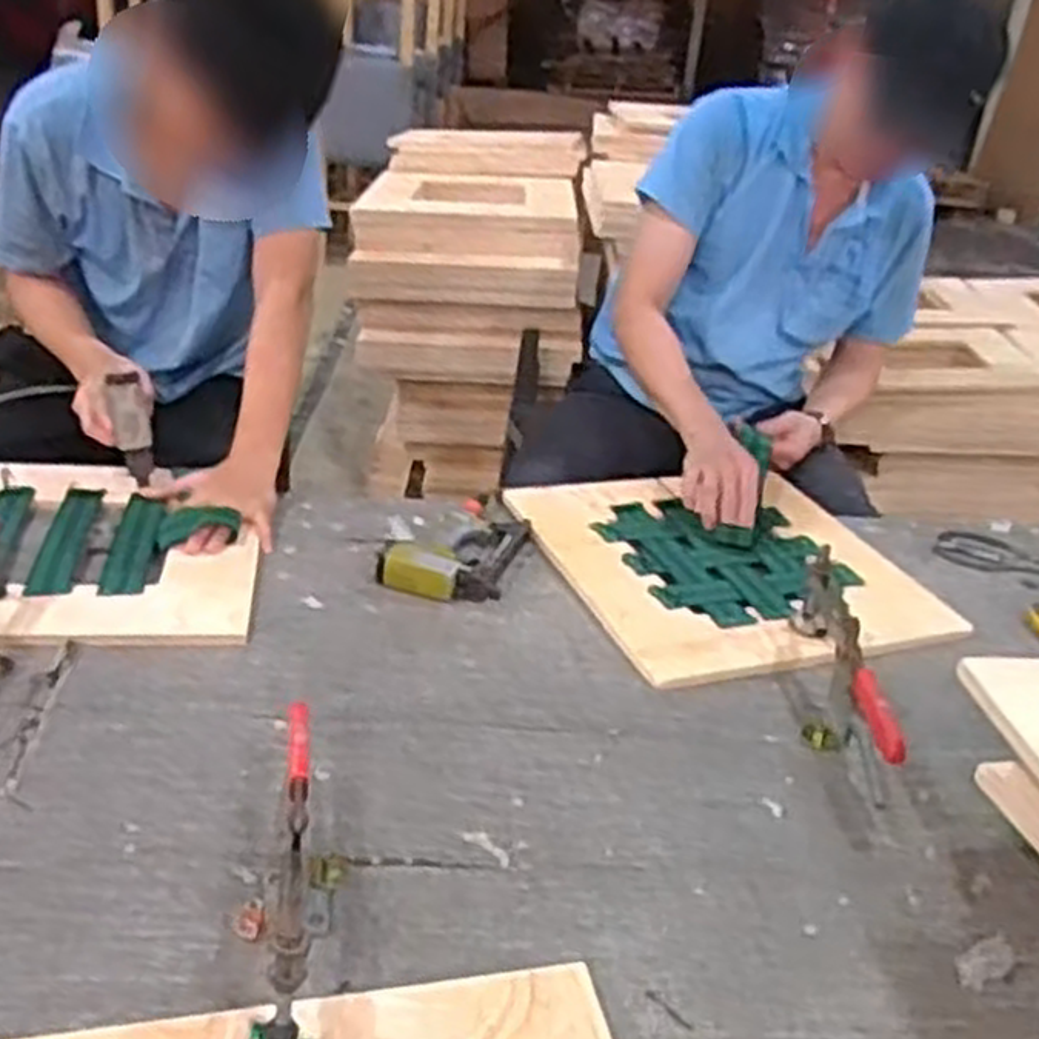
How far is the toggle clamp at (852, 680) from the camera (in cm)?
109.0
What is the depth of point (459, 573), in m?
1.298
